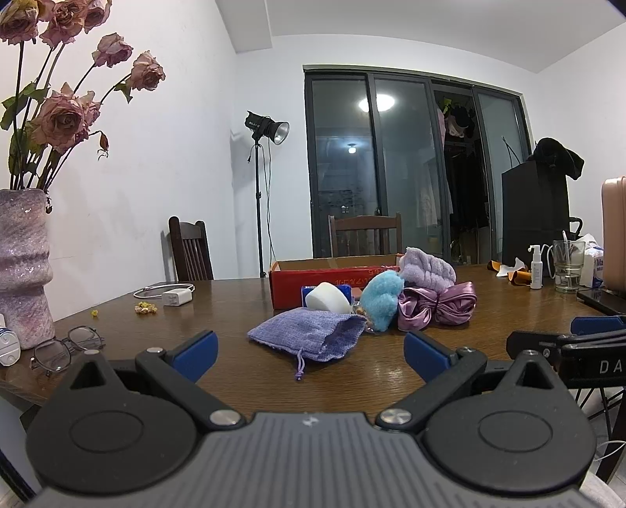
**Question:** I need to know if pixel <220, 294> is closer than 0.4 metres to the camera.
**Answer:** no

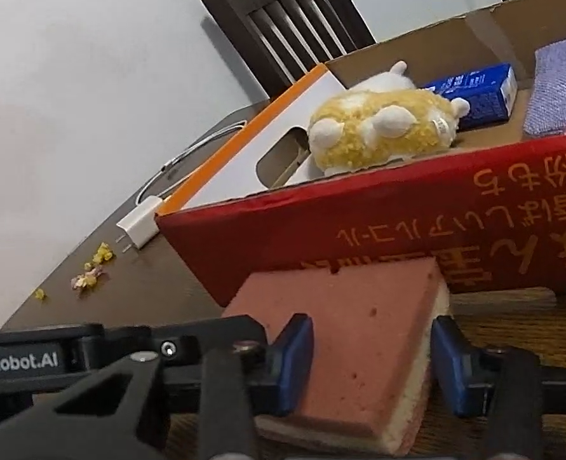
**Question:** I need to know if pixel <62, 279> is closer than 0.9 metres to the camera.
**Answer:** yes

